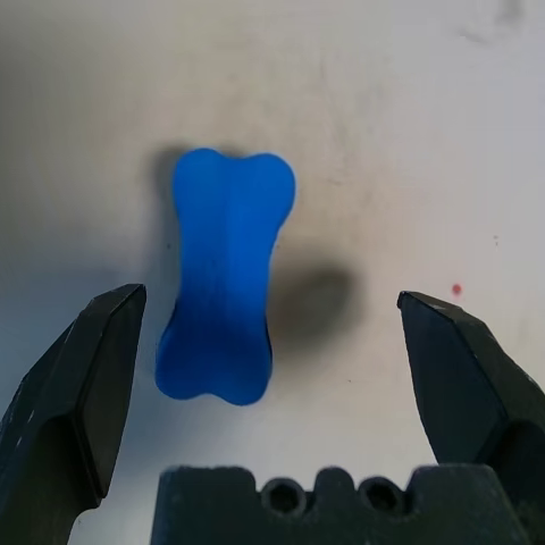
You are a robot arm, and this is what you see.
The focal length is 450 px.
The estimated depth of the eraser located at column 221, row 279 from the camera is 12 cm.
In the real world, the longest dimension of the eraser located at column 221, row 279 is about 6 cm.
